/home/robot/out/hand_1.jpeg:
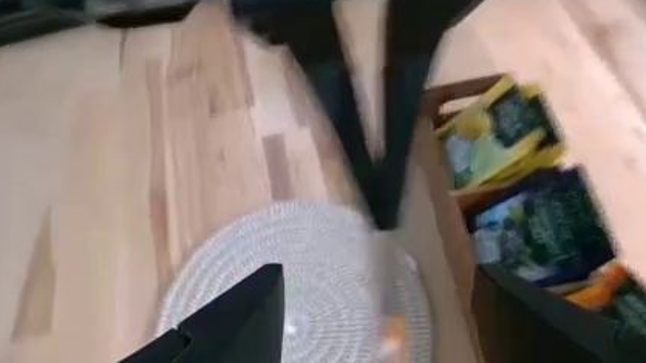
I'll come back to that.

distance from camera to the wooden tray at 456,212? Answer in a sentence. The distance from the camera to the wooden tray at 456,212 is 0.329 metres.
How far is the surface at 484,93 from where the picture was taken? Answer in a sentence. From where the picture was taken, the surface at 484,93 is about 0.368 metres away.
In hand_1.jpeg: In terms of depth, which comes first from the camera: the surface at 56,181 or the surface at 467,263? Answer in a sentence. In the comparison between the surface at 56,181 and the surface at 467,263, the closer to the camera is the surface at 467,263.
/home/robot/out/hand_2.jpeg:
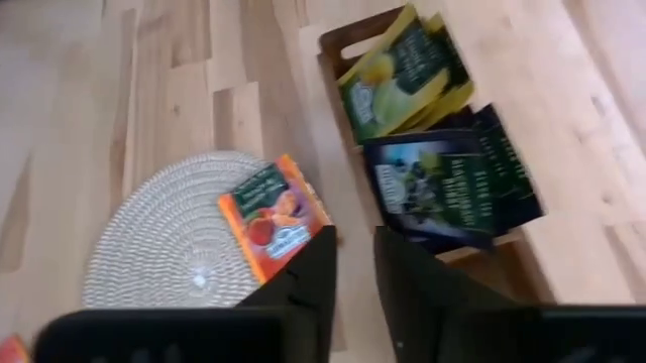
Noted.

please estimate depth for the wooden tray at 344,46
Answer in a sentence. From the lens, the wooden tray at 344,46 is about 0.239 metres away.
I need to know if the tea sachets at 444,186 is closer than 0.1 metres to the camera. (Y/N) N.
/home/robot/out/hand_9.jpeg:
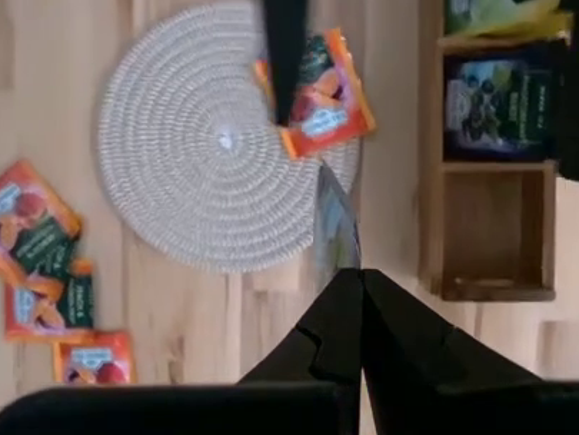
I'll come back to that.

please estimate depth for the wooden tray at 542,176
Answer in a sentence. The distance from the camera to the wooden tray at 542,176 is 0.284 metres.
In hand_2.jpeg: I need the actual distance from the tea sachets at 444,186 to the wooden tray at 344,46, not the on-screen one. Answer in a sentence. The distance from the tea sachets at 444,186 to the wooden tray at 344,46 is 0.129 metres.
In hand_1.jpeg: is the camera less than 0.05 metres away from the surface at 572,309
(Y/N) N.
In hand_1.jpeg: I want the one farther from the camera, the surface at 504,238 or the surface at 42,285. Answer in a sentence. From the camera's viewpoint, the farther of the surface at 504,238 and the surface at 42,285 is the surface at 42,285.
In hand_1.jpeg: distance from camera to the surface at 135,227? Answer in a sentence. Measured from the camera, the surface at 135,227 is 0.416 metres away.
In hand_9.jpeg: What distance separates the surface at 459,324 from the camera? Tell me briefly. The surface at 459,324 sits 0.339 metres from the camera.
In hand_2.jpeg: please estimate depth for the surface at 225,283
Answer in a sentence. Seen from the camera, the surface at 225,283 lies at a depth of 0.239 metres.
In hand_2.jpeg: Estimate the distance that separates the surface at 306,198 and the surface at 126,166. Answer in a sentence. The distance separating the surface at 306,198 and the surface at 126,166 is roughly 0.177 metres.
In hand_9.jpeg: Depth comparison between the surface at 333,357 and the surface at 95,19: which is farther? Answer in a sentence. Of the surface at 333,357 and the surface at 95,19, the more remote from the camera is the surface at 95,19.
